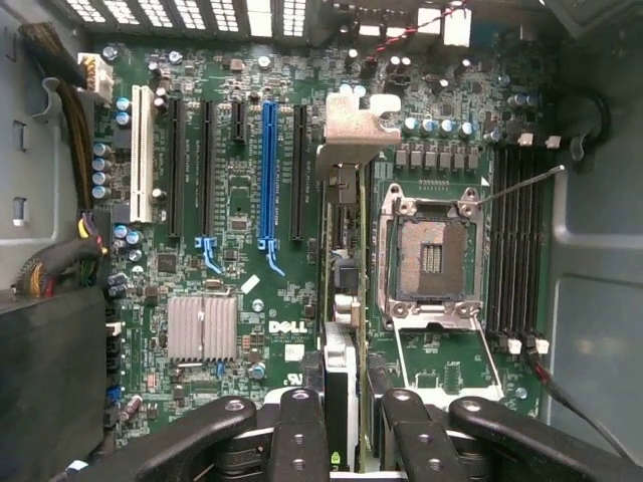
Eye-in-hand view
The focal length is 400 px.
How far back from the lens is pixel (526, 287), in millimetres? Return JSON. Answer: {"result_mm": 288}
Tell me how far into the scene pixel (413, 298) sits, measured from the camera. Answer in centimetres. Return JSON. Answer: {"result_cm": 27.8}
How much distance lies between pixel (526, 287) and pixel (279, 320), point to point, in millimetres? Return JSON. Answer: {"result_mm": 181}
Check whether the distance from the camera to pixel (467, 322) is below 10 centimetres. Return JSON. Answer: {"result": false}
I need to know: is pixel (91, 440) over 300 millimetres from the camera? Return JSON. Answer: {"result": false}
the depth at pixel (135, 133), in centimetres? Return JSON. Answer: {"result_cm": 24.6}
